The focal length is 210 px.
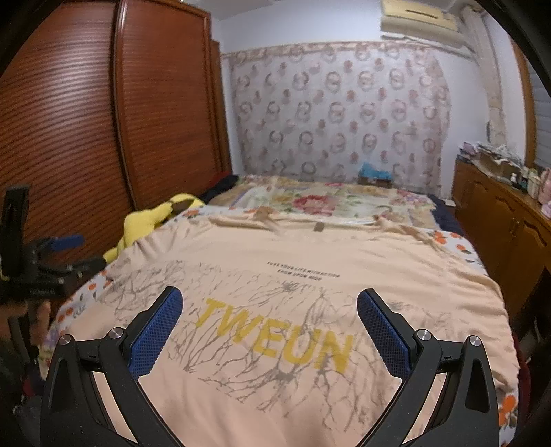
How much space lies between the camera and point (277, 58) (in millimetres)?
1643

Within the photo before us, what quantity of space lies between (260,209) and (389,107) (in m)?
1.903

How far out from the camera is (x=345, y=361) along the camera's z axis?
0.531ft

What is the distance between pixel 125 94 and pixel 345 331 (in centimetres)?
110.1

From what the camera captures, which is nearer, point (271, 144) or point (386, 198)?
point (386, 198)

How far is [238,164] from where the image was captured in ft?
7.842

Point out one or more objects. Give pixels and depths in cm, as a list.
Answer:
- peach T-shirt (310, 261): 30.5 cm
- slatted wooden wardrobe (103, 120): 60.7 cm
- printed letters (276, 337): 20.0 cm
- floral blanket (310, 199): 124.3 cm

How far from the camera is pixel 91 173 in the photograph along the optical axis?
24.38 inches

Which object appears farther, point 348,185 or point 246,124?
point 246,124

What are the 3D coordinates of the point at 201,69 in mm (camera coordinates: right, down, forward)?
(-435, -1003, 1018)

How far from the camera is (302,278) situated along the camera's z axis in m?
0.277

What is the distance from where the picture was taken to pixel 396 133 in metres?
1.591

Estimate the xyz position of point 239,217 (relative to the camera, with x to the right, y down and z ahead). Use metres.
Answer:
(-0.063, -0.022, 0.436)

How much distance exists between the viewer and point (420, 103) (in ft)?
4.356

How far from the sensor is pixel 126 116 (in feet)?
2.239

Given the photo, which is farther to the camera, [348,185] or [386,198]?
[348,185]

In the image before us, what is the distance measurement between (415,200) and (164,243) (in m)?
1.365

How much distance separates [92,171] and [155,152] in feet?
1.146
